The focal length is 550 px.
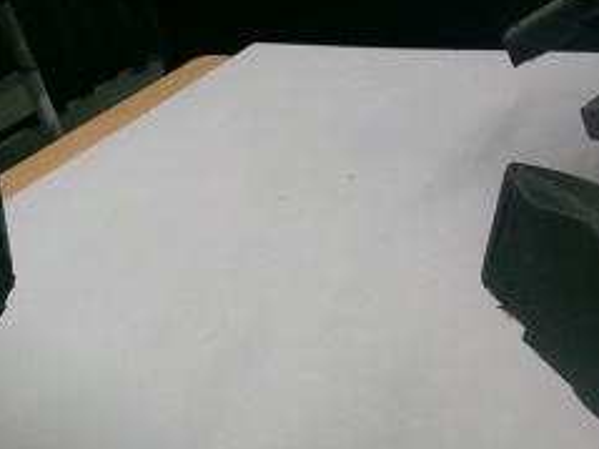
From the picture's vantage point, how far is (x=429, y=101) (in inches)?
19.83

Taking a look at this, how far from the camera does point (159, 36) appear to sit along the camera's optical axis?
150.9 centimetres

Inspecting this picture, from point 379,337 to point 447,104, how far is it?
0.278 m

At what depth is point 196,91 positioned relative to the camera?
0.601 metres

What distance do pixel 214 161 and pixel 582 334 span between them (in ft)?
1.314

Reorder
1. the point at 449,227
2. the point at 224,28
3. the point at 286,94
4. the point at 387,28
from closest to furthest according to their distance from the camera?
the point at 449,227
the point at 286,94
the point at 387,28
the point at 224,28

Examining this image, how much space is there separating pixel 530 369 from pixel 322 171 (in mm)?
211

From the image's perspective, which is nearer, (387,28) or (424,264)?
(424,264)

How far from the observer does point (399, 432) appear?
0.244 metres

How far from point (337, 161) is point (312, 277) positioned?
0.135 metres

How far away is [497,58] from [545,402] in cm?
39.8

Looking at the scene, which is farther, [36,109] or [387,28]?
[36,109]

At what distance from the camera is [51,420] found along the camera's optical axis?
260mm

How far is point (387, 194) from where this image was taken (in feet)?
1.282

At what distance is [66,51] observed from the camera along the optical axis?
237.2 centimetres

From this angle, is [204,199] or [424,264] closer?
[424,264]

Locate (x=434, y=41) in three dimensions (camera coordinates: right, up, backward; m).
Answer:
(0.250, 0.346, -1.070)

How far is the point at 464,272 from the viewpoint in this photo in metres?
0.320

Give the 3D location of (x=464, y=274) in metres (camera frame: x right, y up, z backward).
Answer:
(0.089, -0.027, -0.318)

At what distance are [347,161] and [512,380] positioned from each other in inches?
8.53

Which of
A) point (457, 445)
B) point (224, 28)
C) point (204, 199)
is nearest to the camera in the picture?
point (457, 445)

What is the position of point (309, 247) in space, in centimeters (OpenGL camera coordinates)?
(0.5, -1.4, -35.2)

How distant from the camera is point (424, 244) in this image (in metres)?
0.343
